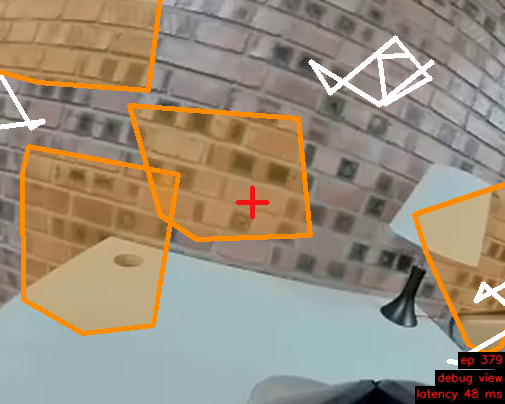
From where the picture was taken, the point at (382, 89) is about 530 mm away.
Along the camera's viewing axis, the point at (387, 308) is 507 mm out.
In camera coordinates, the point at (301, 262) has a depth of 603 mm.
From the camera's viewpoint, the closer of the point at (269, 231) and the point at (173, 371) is the point at (173, 371).
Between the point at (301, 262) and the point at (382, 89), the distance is 442 mm.
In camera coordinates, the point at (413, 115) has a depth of 528 mm.
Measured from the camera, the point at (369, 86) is 532 mm away.
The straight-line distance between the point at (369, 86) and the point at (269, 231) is 396 mm.
